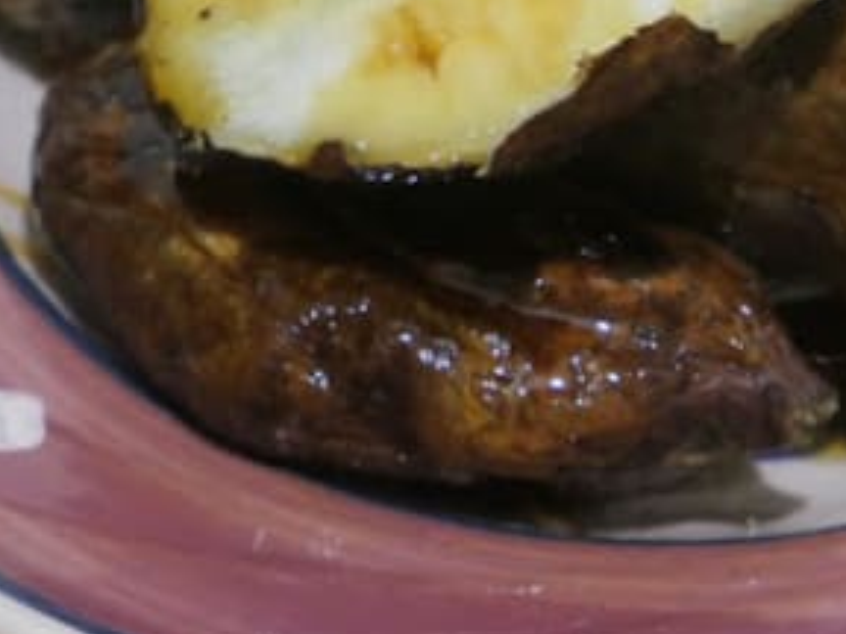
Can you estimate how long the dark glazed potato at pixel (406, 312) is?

9.7 centimeters.

